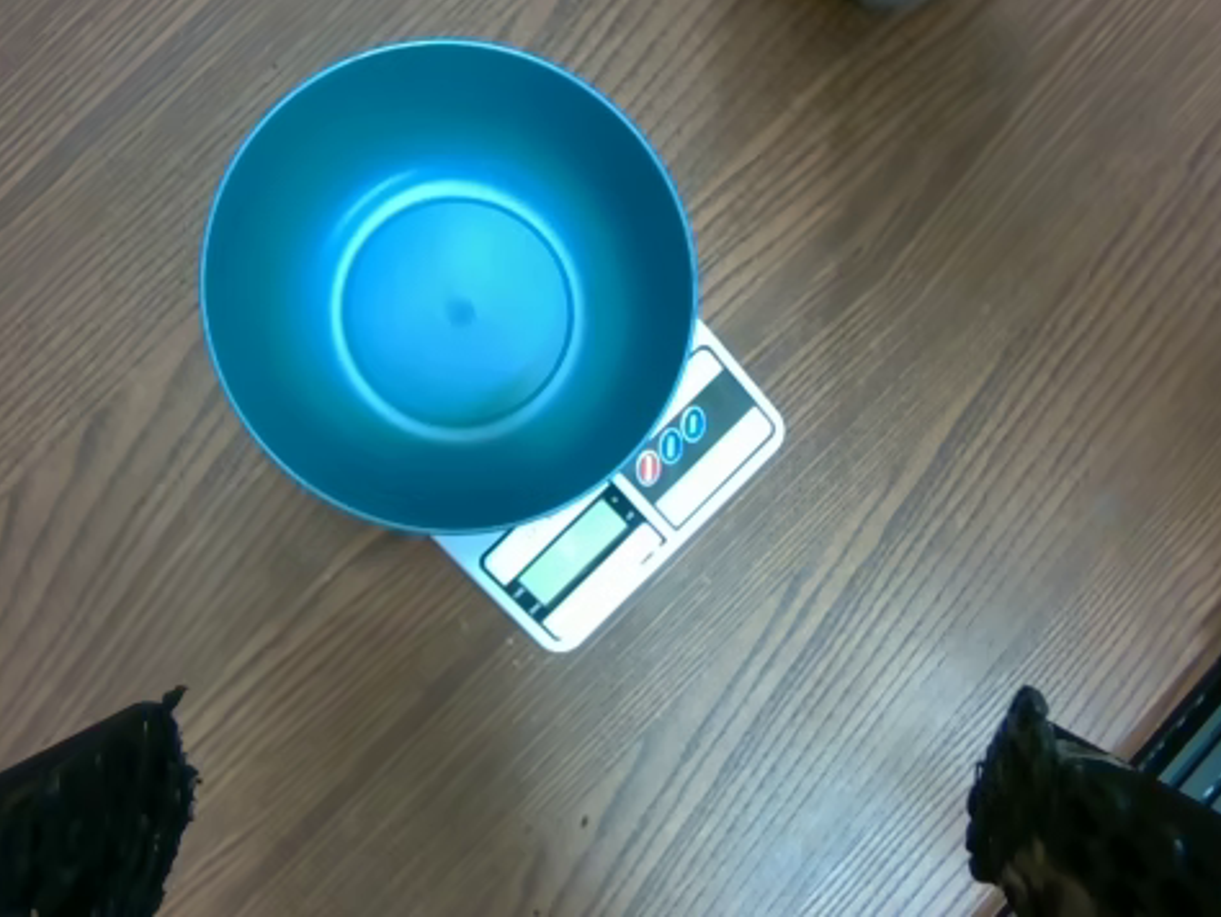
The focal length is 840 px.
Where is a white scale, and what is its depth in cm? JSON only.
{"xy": [557, 567], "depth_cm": 37.6}
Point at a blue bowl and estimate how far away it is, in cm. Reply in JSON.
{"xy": [449, 264], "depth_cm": 34.3}
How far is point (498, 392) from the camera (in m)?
0.348
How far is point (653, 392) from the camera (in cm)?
30.4
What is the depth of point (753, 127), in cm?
40.0
